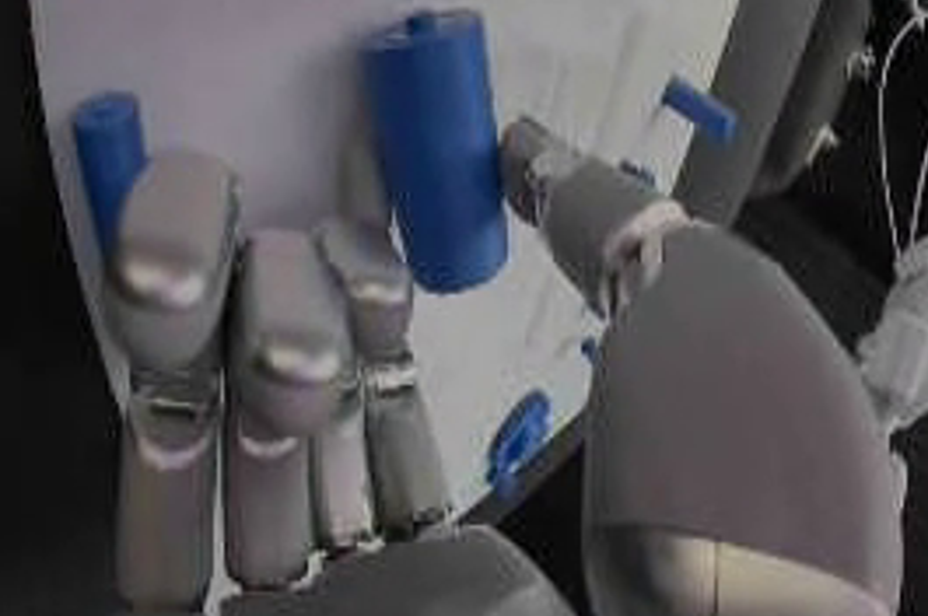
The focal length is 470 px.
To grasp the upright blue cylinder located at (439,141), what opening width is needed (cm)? 3.2 cm.
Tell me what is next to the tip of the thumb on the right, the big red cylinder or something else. A big cylinder, but it's blue, not red.
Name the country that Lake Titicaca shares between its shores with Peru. Lake Titicaca is shared by Peru and Bolivia.
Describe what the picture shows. A grey robotic hand reaches over a pale board with a large blue cylinder and several smaller blue pieces on it, against a dark background.
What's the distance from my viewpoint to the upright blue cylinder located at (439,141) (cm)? 11.7 cm.
